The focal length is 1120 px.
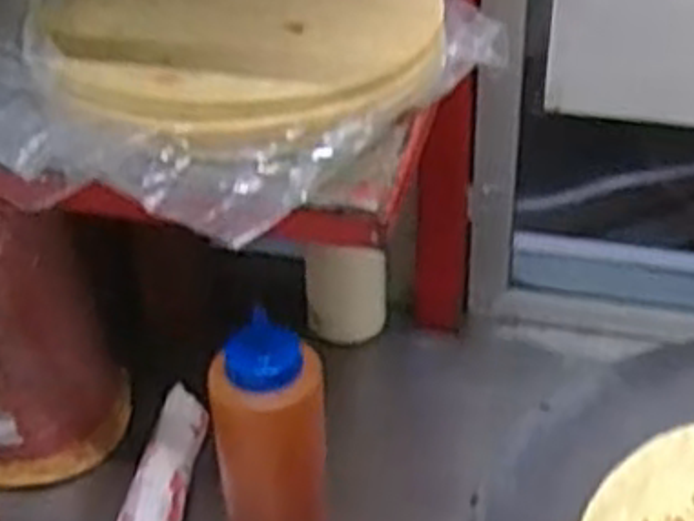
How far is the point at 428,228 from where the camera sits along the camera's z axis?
836mm

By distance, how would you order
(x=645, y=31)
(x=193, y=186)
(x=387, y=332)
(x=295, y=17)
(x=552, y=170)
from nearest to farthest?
(x=193, y=186), (x=295, y=17), (x=645, y=31), (x=387, y=332), (x=552, y=170)

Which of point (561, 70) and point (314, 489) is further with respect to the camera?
point (561, 70)

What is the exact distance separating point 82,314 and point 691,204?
0.942 meters

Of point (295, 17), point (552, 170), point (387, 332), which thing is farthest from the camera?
point (552, 170)

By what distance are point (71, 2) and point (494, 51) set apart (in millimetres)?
239

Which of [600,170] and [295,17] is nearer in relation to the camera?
[295,17]

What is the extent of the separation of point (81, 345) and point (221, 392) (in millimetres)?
204

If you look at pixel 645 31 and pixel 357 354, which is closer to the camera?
pixel 645 31

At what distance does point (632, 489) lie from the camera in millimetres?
541

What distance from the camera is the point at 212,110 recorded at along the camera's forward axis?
53.9 cm

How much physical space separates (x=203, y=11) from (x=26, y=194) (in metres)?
0.153

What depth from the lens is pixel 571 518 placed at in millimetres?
528

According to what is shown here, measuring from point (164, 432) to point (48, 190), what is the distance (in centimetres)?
28.5

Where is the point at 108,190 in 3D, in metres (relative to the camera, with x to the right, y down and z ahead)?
(-0.110, -0.033, 0.518)

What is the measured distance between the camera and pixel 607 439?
560mm

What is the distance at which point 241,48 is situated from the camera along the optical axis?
0.577 meters

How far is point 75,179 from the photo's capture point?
51.1cm

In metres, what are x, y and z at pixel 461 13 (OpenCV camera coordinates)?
(0.067, -0.144, 0.649)

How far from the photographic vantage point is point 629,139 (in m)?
1.421

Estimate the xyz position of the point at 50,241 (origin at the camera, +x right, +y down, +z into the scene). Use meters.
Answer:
(-0.188, -0.012, 0.713)

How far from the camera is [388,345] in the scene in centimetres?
87.9

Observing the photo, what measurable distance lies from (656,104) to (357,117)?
293 mm
